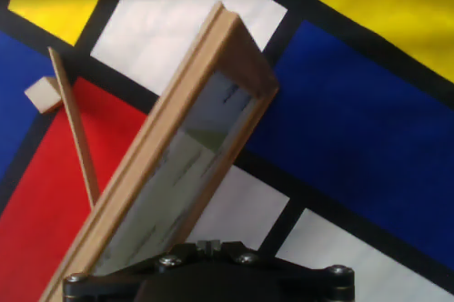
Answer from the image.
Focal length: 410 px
the tiny tan block range from camera	0.45 metres
estimated width of the tiny tan block	0.03 metres
